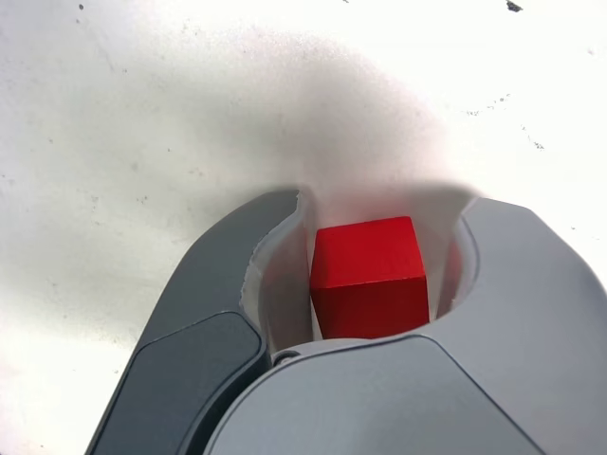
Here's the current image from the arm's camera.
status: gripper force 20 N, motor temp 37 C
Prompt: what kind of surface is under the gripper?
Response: It's a white surface with scattered dark specks and scuffs.

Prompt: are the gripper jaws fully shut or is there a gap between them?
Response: There's a gap between them

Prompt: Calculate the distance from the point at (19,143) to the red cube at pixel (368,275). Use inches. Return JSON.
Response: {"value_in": 6.0}

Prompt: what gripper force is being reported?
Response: The reported gripper force is 20 N.

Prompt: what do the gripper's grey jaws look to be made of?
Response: They look like they're made of plastic.

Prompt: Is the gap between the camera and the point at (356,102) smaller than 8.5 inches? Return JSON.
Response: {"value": true}

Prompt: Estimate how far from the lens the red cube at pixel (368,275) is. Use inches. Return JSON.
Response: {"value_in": 5.0}

